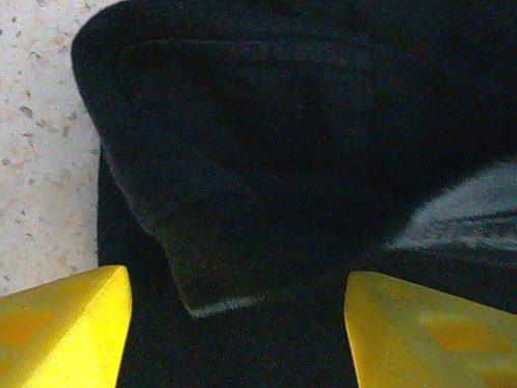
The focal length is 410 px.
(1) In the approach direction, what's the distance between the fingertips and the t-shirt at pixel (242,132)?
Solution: Around 32 mm
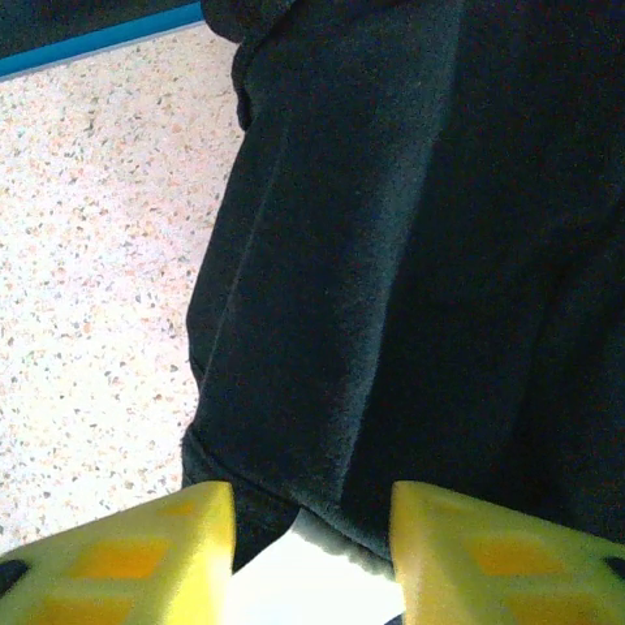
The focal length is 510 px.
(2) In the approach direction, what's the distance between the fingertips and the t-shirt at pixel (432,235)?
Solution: Around 72 mm
